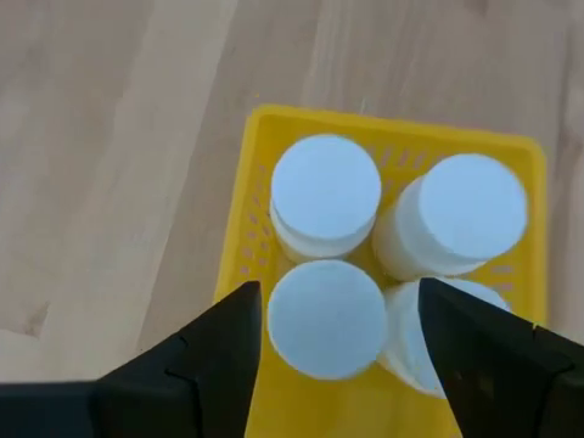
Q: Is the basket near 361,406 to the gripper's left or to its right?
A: Right.
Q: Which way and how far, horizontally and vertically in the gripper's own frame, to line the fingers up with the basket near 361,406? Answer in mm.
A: Right by 17 millimetres, down by 84 millimetres.
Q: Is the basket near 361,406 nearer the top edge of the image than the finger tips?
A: No.
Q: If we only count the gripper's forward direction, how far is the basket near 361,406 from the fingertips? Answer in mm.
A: 42 millimetres.
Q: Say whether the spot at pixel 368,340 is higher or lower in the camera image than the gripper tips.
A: Lower.
